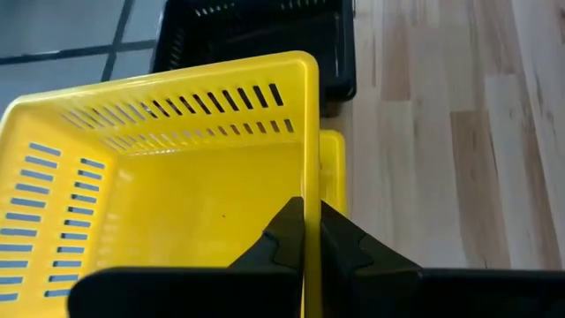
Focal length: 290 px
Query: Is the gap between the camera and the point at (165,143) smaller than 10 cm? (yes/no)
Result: No.
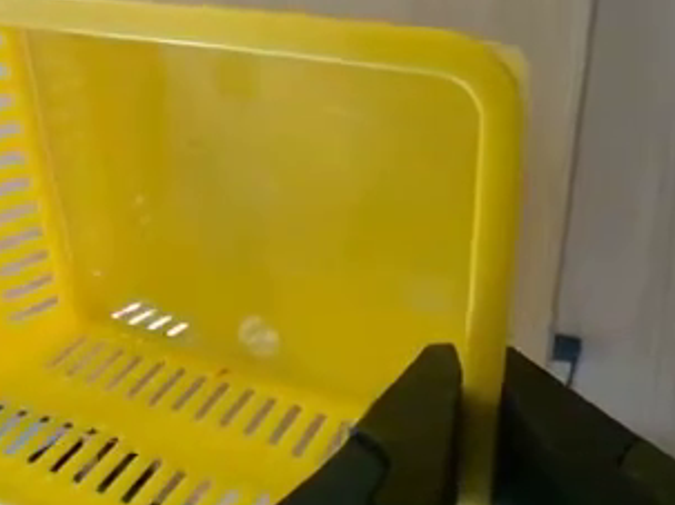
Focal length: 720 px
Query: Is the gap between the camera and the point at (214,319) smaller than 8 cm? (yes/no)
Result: No.
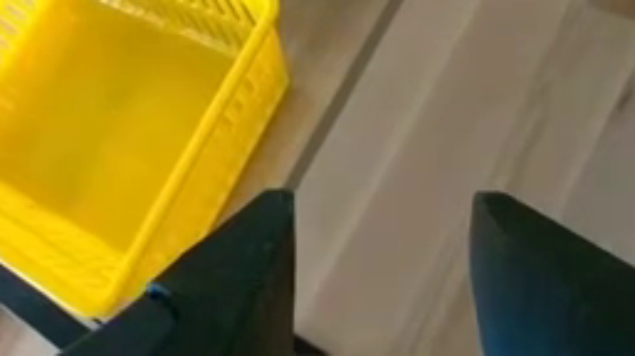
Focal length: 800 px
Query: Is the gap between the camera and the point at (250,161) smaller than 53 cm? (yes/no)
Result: Yes.
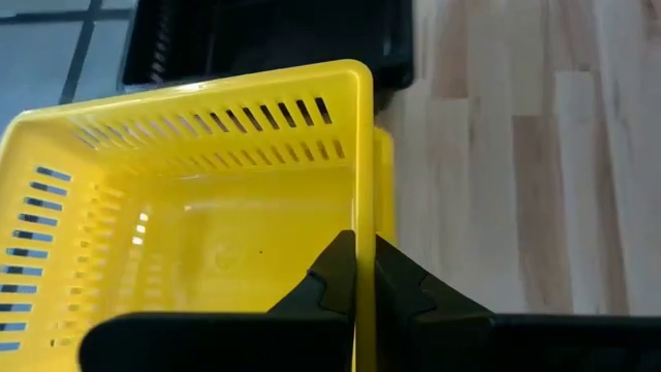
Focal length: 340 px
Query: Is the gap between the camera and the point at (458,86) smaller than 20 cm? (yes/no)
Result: No.
